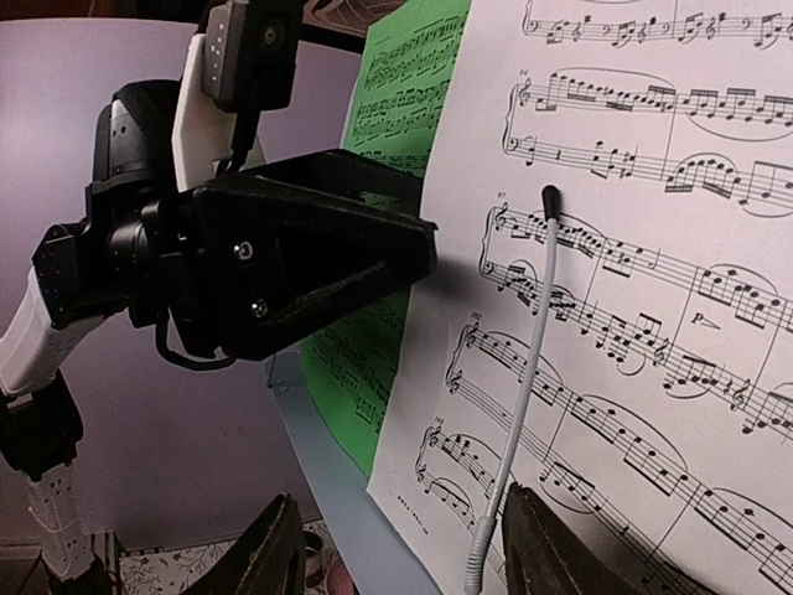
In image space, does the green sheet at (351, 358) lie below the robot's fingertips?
No.
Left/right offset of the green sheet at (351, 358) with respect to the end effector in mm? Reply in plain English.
With respect to the gripper tips, the lateral displacement of the green sheet at (351, 358) is 28 mm to the left.
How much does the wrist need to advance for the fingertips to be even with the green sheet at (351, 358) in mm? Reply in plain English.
Counting only the direction the gripper points, the green sheet at (351, 358) is ahead of the jaw tips by 144 mm.
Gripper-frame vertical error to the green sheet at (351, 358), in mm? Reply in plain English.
The up/down offset of the green sheet at (351, 358) from the tool axis, in the tool frame, is 51 mm down.
